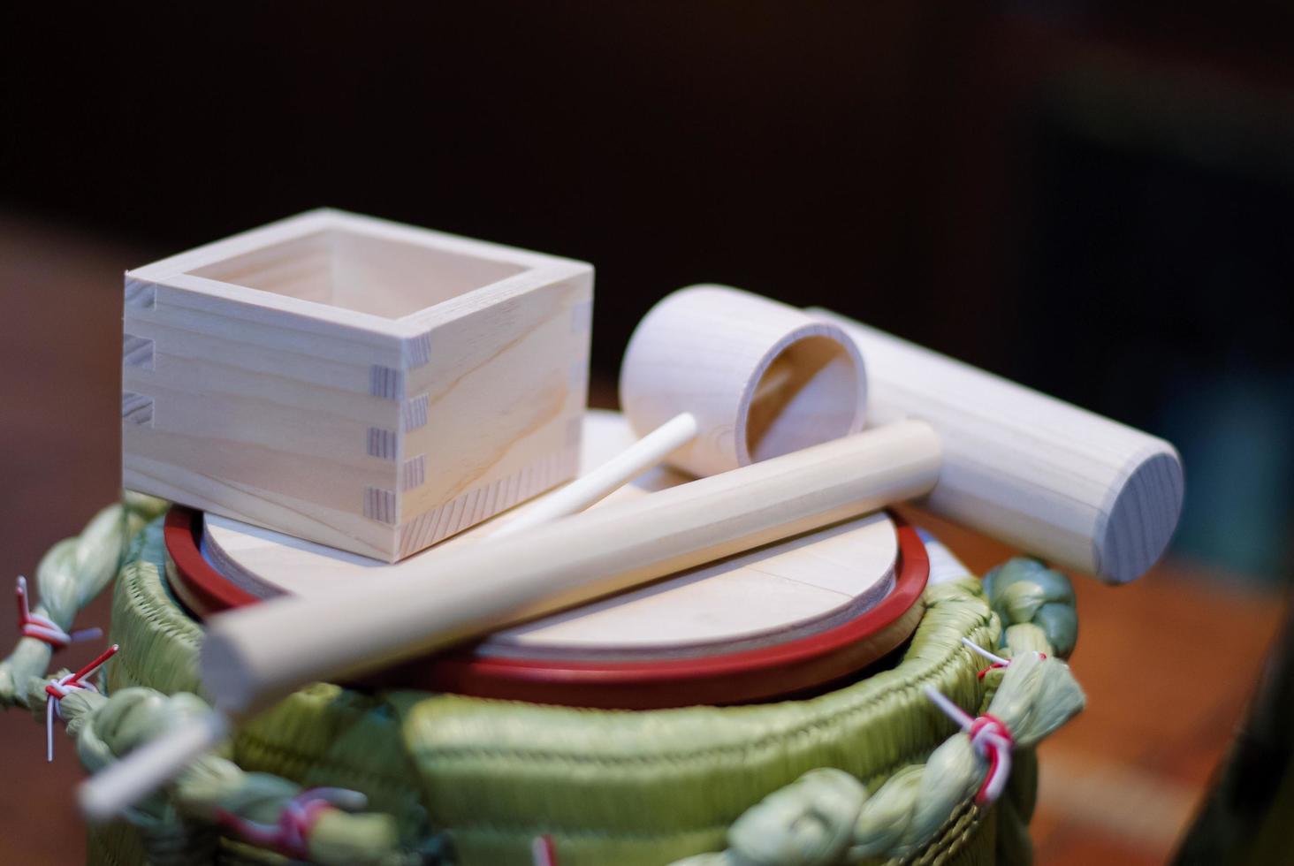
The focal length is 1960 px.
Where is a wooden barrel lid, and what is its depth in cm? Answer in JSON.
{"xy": [633, 629], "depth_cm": 43.7}
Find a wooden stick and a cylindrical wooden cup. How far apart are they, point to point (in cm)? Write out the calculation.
Wooden stick: pixel (558, 567), depth ≈ 43.2 cm
Cylindrical wooden cup: pixel (742, 378), depth ≈ 50.9 cm
Difference in the image plane ≈ 6.2 cm
Depth difference = 50.9 − 43.2 = 7.7 cm
Straight-line distance = √(difference in the image plane² + depth difference²) = √(6.2² + 7.7²) = 9.9 cm
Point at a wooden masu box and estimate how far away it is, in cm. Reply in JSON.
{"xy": [354, 381], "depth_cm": 45.1}
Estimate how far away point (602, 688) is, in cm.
42.3
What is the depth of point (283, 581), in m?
0.446
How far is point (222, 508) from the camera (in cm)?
47.8
